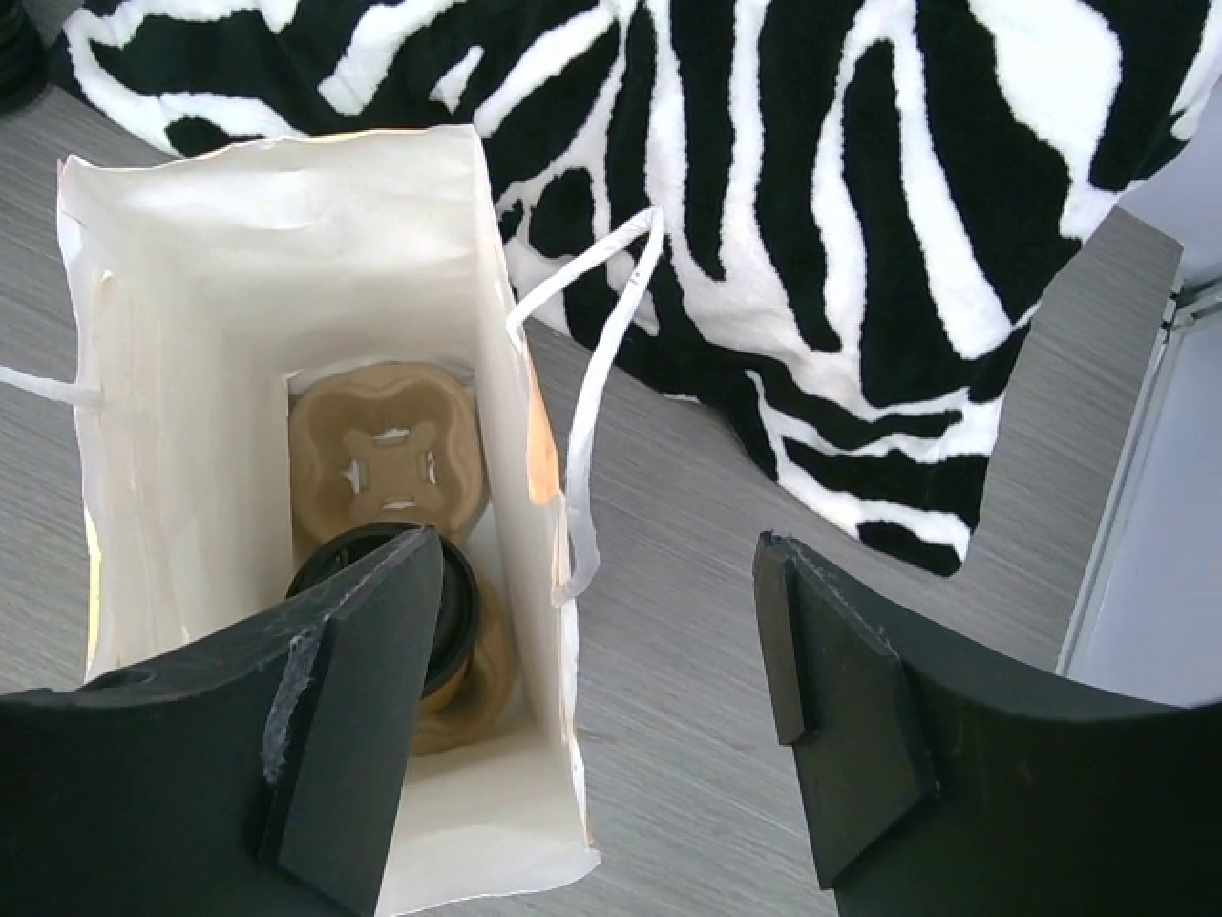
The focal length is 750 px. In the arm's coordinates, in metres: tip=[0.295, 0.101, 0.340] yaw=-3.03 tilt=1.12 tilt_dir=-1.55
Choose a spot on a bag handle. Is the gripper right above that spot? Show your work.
Bag handle: pixel (562, 591)
Going straight down, the gripper lands at: (565, 573)
Offset right in the image ≈ -0.002 m
Offset up in the image ≈ -0.006 m
Image right, in the arm's axes = (cos(yaw), sin(yaw)) = (cos(-3.03), sin(-3.03)) = (-0.994, -0.111)
Image up, in the arm's axes = (-sin(yaw), cos(yaw)) = (0.111, -0.994)
Move = offset right * image right + offset up * image up = -0.002 * (-0.994, -0.111) + (-0.006) * (0.111, -0.994) = (0.001, 0.006) m
New position = tip + move = (0.295, 0.101) + (0.001, 0.006) = (0.296, 0.107) m
Length of the move = sqrt(0.001^2 + 0.006^2) = 0.006 m
Lined up (within 0.02 m)? 0.006 < 0.02, so yes
